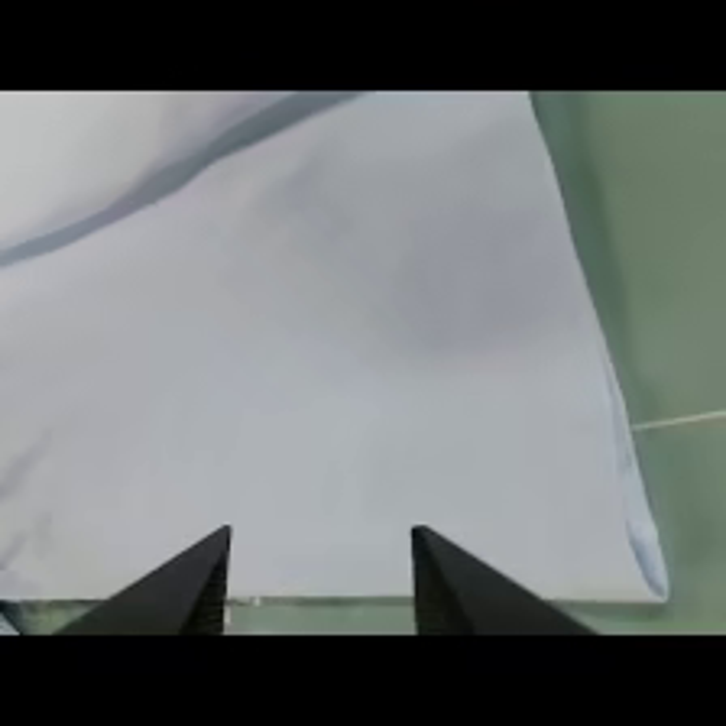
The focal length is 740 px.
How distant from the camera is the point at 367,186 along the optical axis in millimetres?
249

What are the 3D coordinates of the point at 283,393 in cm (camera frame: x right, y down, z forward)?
(-1.3, -0.4, 29.6)

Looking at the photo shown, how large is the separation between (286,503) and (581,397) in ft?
0.441

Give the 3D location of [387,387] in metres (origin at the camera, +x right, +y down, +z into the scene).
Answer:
(0.026, -0.006, 0.267)

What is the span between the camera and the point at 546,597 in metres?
0.255

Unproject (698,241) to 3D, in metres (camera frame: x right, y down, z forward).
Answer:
(0.100, -0.042, 0.195)

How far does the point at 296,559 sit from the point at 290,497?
0.029 m

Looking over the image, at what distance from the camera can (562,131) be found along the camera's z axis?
21.0cm

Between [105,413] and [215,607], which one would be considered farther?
[105,413]

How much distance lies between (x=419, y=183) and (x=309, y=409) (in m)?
0.097

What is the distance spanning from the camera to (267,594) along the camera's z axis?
337 millimetres

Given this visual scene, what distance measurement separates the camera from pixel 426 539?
185 mm

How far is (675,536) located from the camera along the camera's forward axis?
225 mm

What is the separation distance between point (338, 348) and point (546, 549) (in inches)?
3.96

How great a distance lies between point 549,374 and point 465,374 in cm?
2.8

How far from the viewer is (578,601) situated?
24.8 cm

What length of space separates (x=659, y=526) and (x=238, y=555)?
0.183 m

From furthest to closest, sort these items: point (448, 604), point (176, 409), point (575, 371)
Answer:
point (176, 409), point (575, 371), point (448, 604)

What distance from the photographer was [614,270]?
0.211m

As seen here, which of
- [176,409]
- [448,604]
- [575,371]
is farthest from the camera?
[176,409]

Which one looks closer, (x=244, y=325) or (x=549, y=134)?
(x=549, y=134)

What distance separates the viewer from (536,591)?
25.6 centimetres

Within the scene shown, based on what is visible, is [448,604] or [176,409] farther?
[176,409]
